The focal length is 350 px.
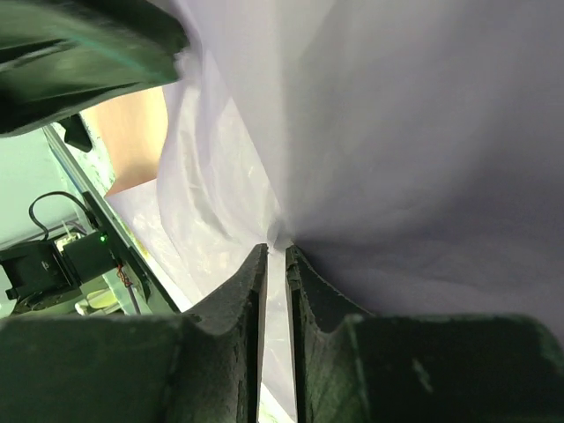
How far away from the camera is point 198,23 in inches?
5.32

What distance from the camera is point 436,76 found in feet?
0.25

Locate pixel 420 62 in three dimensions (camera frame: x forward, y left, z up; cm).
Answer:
(7.7, -3.2, 3.4)

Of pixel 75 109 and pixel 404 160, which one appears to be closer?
pixel 404 160

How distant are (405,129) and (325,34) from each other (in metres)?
0.04

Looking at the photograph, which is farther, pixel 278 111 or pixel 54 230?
pixel 54 230

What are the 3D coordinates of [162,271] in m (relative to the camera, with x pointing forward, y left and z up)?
(0.379, 0.130, -0.065)

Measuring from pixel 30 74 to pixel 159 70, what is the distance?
4.7 centimetres

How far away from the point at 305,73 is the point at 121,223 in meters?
0.41

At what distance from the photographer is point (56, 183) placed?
2.462ft

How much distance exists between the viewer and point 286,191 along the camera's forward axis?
140 millimetres

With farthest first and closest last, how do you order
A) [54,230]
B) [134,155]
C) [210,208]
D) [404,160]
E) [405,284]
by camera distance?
[54,230]
[134,155]
[210,208]
[405,284]
[404,160]

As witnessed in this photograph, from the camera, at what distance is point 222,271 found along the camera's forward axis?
20.9 centimetres

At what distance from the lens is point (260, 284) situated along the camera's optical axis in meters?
0.10

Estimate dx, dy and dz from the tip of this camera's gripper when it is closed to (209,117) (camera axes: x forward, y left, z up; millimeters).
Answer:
(7, 30, 61)

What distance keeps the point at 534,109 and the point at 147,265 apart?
44.2cm

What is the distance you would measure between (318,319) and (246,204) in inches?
3.88

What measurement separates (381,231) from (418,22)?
60 millimetres

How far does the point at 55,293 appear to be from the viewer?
44.4 centimetres

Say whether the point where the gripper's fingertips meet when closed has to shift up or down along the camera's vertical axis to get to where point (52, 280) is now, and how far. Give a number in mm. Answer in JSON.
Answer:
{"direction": "down", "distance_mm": 70}

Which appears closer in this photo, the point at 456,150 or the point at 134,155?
the point at 456,150

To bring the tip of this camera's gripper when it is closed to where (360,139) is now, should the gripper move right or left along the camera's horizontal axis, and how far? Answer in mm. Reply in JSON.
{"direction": "right", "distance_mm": 26}

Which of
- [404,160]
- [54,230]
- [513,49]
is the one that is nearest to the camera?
[513,49]

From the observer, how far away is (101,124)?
310 mm

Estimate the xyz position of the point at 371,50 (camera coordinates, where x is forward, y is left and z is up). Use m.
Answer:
(0.087, -0.023, 0.041)

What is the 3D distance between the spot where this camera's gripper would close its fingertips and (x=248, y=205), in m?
0.03

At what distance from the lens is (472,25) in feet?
0.22
